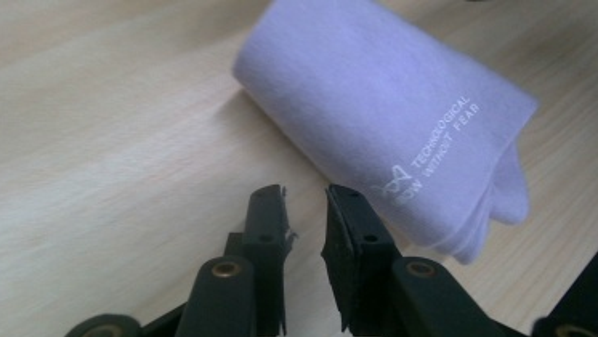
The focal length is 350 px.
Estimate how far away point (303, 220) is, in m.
0.126
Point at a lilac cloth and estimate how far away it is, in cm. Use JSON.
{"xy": [401, 116], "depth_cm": 10.1}
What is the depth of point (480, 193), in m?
0.104
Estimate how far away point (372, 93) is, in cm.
9.9
